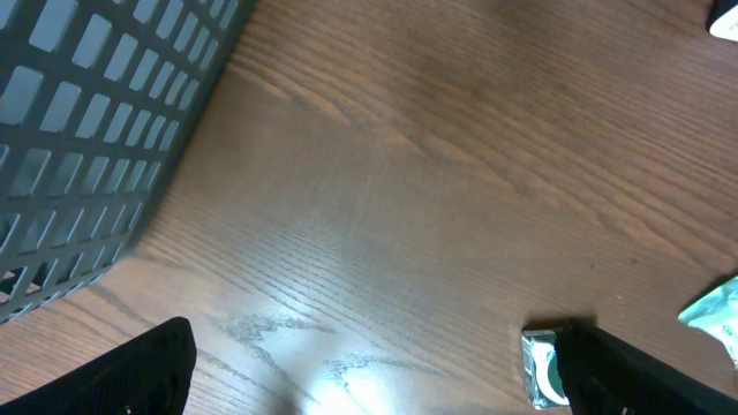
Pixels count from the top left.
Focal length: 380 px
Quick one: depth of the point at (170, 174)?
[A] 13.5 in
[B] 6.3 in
A
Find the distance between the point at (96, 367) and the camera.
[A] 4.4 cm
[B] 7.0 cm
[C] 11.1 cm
B
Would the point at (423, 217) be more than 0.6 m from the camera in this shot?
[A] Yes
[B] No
B
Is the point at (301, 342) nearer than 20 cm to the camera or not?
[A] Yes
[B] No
B
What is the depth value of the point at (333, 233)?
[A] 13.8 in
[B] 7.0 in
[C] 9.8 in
A
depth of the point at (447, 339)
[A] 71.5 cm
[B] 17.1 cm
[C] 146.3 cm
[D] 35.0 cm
D
